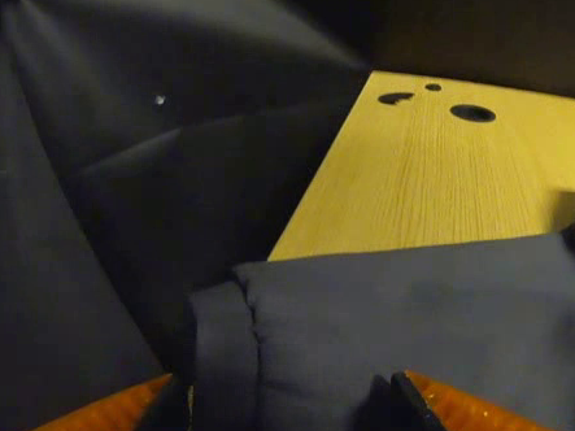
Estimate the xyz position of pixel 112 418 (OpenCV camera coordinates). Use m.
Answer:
(-0.054, 0.072, 0.107)

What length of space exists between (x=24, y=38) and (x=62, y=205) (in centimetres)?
24.5

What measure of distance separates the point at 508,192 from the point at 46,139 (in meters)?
0.507

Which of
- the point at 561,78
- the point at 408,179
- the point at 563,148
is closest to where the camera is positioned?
the point at 408,179

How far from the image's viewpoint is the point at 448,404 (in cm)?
11.8

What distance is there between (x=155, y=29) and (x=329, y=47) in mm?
238

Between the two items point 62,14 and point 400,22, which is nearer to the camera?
point 62,14

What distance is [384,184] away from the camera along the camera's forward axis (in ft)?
1.062

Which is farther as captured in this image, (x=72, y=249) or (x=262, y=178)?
(x=262, y=178)

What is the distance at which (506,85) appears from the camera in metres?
0.514

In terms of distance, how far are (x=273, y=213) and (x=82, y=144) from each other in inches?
12.13

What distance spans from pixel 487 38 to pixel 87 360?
28.58 inches

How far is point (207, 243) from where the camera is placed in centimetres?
61.4

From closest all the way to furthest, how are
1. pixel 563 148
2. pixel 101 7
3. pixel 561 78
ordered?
pixel 563 148
pixel 101 7
pixel 561 78

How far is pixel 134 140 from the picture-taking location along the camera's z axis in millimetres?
509

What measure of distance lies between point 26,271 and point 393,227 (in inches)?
16.75

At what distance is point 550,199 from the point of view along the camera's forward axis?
0.290 metres

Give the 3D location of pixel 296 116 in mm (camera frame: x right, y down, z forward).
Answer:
(13, -161, 577)

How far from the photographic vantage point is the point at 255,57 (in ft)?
1.697

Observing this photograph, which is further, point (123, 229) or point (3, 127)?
point (123, 229)

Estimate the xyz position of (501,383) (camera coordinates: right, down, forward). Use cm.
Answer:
(9.5, 8.6, 15.4)

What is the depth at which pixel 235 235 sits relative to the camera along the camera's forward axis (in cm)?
63.4

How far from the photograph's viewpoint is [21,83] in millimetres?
401
